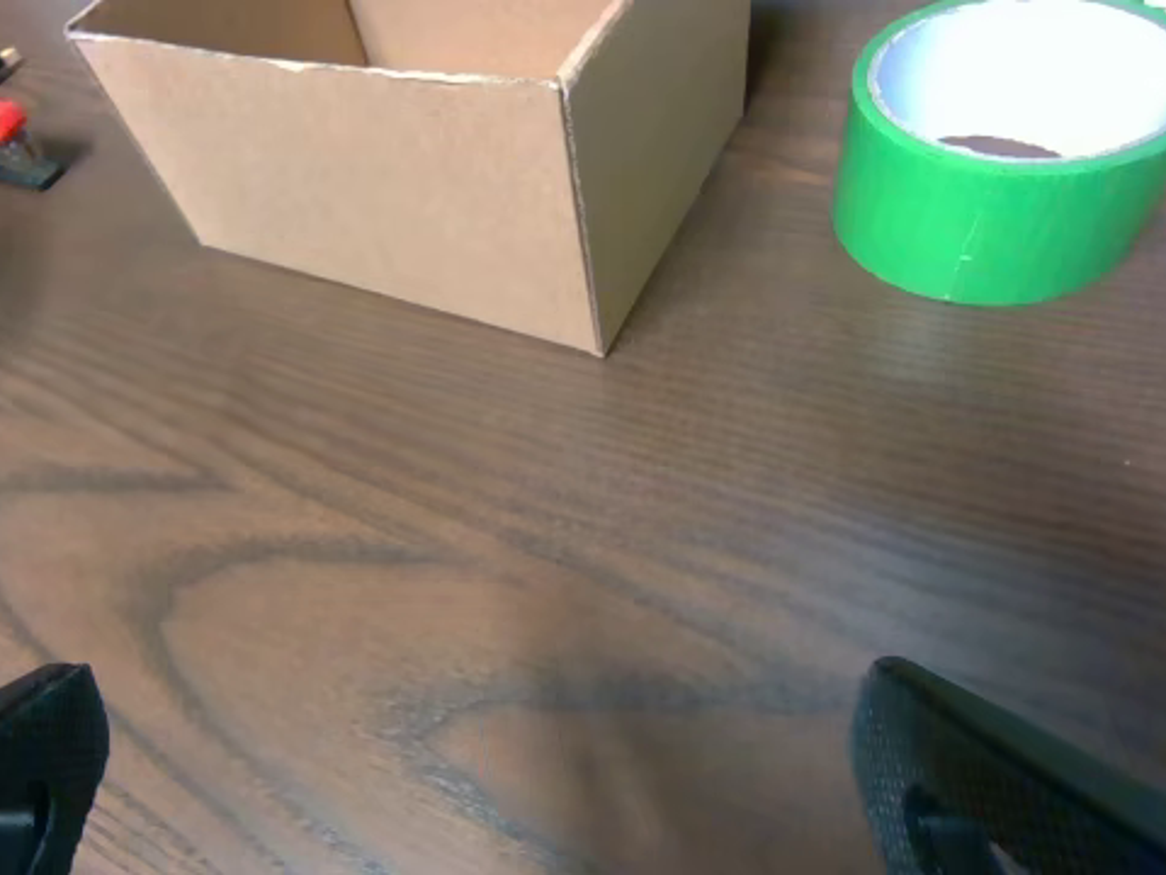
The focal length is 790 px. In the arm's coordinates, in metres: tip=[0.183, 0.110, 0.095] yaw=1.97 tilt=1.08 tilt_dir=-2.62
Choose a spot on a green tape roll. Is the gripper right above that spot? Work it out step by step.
Green tape roll: at (1065, 83)
Spot straight below the gripper: (582, 861)
Error right in the image ≈ 0.174 m
Error up in the image ≈ 0.210 m
Image right, in the arm's axes = (cos(yaw), sin(yaw)) = (cos(1.97), sin(1.97)) = (-0.389, 0.921)
Image up, in the arm's axes = (-sin(yaw), cos(yaw)) = (-0.921, -0.389)
Move = error right · image right + error up · image up = 0.174 · (-0.389, 0.921) + 0.210 · (-0.921, -0.389) = (-0.261, 0.079) m
New position = tip + move = (0.183, 0.110) + (-0.261, 0.079) = (-0.078, 0.189) m
Length of the move = √((-0.261)² + 0.079²) = 0.273 m
Lined up (within 0.02 m)? 0.273 ≥ 0.02, so no
